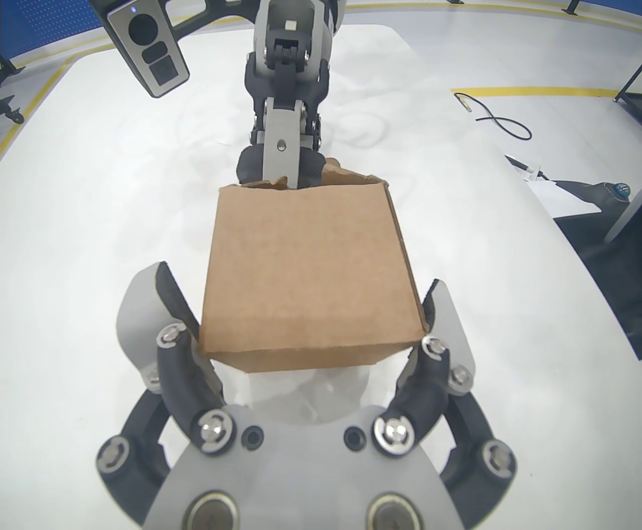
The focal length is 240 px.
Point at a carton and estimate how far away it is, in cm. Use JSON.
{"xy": [306, 271], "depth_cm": 9.5}
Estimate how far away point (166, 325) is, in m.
0.09
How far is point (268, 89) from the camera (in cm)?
13.3
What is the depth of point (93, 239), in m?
0.20
